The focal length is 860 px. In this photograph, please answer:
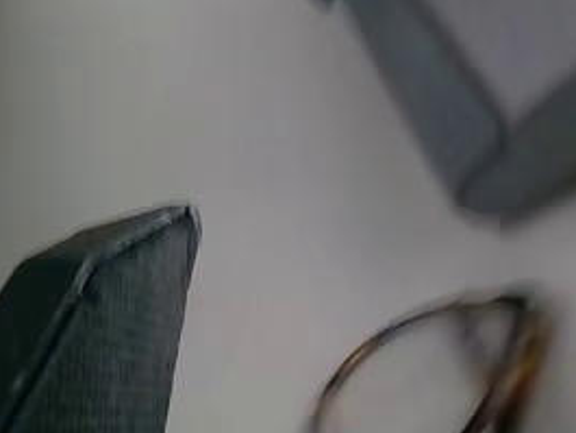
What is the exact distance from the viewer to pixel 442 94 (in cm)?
21.7

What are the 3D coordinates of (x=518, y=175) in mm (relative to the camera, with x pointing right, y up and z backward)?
(57, 10, -206)

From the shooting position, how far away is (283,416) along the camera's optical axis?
0.617 ft

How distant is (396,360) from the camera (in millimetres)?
192

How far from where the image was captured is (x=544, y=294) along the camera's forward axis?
19.4 centimetres

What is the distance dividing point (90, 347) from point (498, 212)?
151mm

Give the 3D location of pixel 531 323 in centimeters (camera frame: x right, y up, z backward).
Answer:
(5.5, -2.4, -19.0)

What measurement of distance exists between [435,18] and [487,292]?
0.264 feet

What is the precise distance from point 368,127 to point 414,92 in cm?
1.7

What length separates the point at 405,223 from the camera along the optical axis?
0.698 ft

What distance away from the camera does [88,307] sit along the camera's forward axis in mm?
73

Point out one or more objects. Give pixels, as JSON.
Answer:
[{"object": "case", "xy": [572, 42]}]

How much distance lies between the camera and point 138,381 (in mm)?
84

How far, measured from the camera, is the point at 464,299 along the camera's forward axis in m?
0.20
